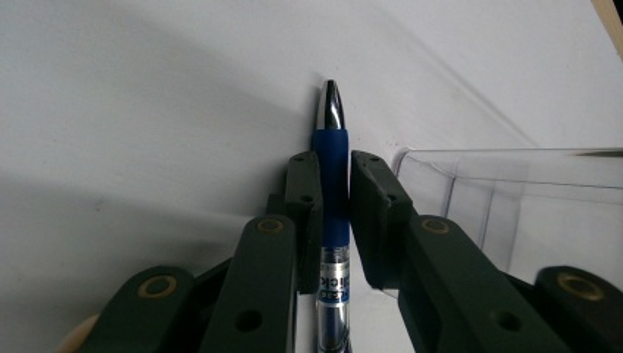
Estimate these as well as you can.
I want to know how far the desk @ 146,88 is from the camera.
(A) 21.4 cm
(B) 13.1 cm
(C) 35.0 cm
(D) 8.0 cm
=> D
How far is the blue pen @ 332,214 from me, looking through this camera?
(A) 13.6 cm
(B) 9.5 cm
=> B
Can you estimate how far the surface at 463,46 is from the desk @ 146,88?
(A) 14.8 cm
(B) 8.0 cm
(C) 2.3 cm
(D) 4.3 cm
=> A
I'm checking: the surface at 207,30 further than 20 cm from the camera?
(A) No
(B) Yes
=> A
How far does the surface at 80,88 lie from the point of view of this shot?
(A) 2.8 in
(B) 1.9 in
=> A
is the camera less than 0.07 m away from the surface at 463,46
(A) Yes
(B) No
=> B
